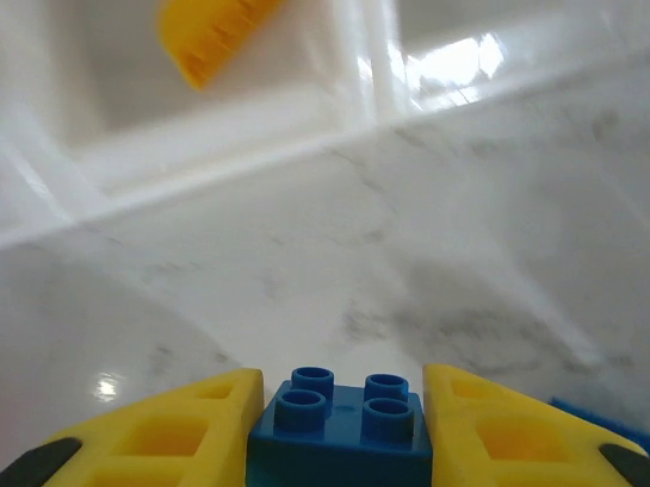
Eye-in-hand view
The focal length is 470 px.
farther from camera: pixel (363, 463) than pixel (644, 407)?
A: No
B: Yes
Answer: A
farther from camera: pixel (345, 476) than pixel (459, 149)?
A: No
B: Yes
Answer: A
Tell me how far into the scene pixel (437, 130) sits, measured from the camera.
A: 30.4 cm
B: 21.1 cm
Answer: B
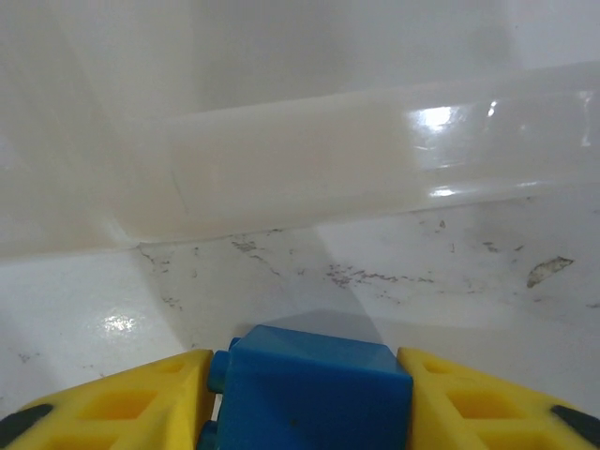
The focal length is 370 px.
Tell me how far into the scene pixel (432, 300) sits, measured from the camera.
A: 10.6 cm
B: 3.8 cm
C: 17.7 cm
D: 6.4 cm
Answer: A
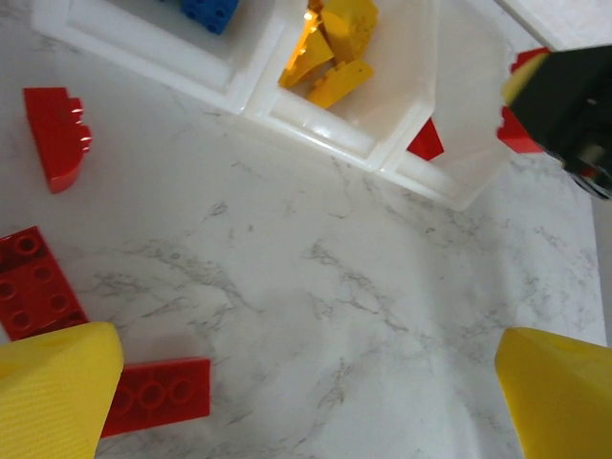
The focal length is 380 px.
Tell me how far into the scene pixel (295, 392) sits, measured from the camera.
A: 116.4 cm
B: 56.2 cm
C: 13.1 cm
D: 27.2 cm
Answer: D
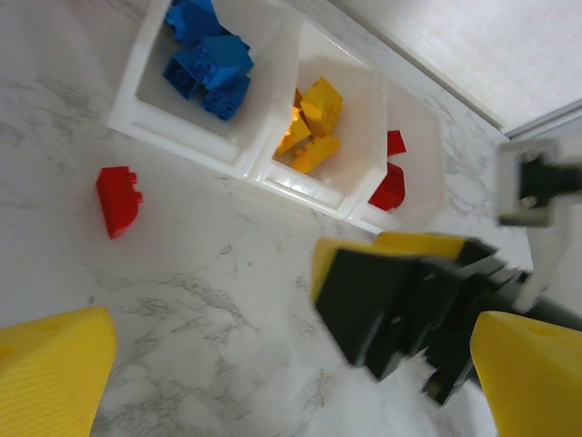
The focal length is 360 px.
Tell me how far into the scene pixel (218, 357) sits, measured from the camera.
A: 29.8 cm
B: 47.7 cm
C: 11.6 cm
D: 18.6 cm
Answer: A
